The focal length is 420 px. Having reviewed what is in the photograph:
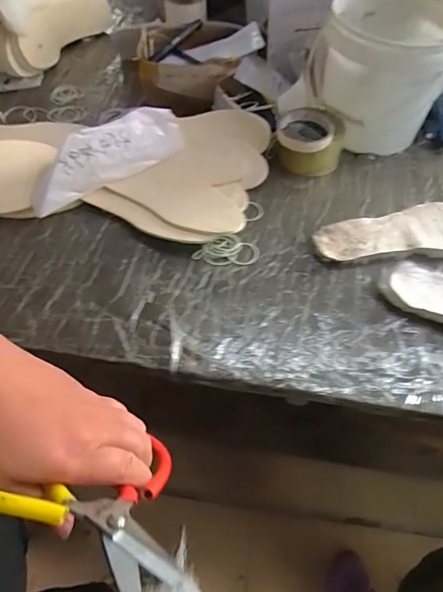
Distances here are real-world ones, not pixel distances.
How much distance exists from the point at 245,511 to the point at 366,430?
1.284ft

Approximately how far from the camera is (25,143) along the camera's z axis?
63.3 centimetres

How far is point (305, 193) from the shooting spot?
675 mm

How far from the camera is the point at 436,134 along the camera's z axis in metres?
0.75

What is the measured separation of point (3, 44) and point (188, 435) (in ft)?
3.02

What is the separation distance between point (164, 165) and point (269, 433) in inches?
28.04

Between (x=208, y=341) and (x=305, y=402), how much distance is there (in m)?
0.60

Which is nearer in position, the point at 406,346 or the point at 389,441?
the point at 406,346

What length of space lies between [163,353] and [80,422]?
0.776 feet

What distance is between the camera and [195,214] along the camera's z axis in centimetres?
62.0

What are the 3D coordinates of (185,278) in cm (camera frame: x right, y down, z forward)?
(-4.8, -2.4, 58.0)

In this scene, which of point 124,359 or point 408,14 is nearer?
point 124,359

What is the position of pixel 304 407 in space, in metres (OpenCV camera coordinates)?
(0.208, 0.278, 1.035)

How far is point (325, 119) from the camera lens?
66.7 cm

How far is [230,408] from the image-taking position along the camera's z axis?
1067 millimetres

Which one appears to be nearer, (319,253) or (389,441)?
(319,253)

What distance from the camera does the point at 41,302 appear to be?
0.56 meters

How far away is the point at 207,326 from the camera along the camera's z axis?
53.7cm

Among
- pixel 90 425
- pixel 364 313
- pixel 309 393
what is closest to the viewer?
pixel 90 425

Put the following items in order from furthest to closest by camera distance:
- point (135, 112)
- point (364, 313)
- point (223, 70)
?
point (223, 70), point (135, 112), point (364, 313)

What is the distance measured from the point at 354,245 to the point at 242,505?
82.4cm

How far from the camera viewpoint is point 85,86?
0.83 m

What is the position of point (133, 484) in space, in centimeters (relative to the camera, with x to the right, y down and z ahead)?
(-5.9, 12.8, 29.2)
